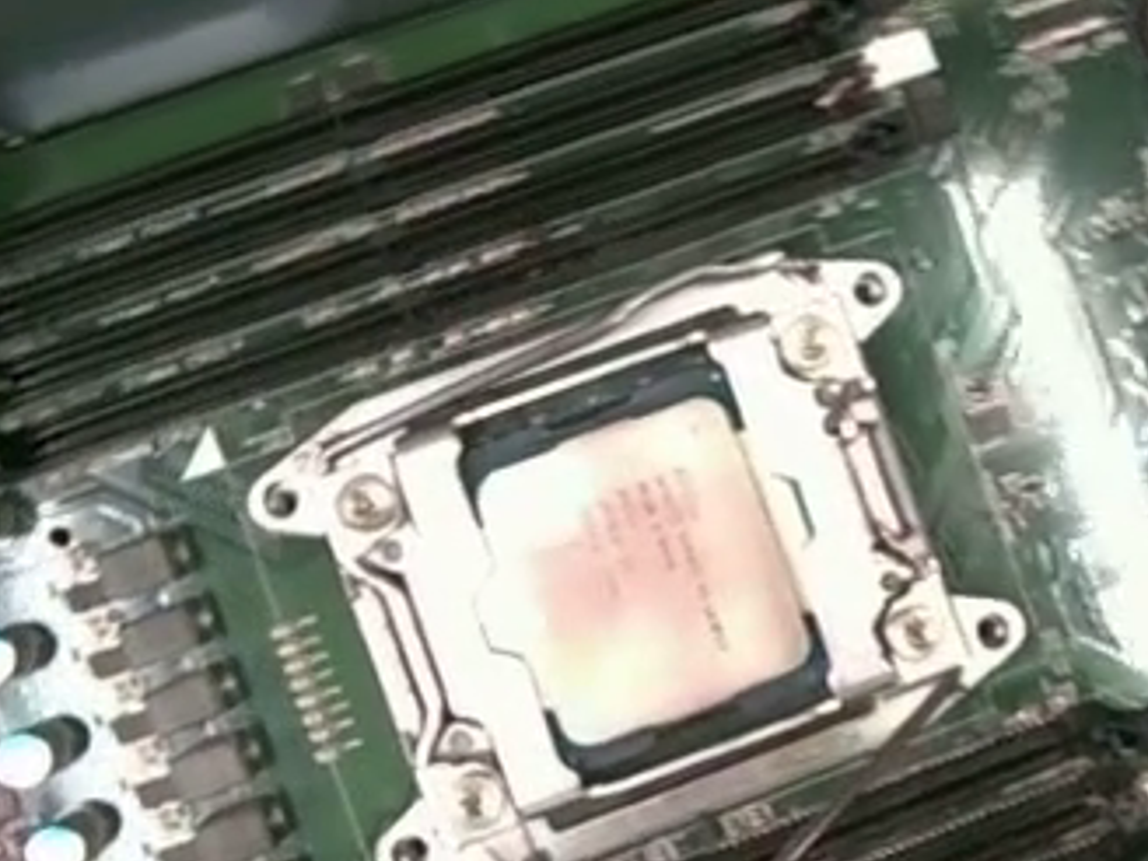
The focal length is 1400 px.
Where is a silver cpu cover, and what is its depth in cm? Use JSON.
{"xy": [421, 628], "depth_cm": 20.3}
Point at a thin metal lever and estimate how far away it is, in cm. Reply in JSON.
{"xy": [820, 820], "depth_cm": 21.0}
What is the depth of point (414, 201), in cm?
20.9
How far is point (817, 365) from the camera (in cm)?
20.8
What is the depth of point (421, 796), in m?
0.206
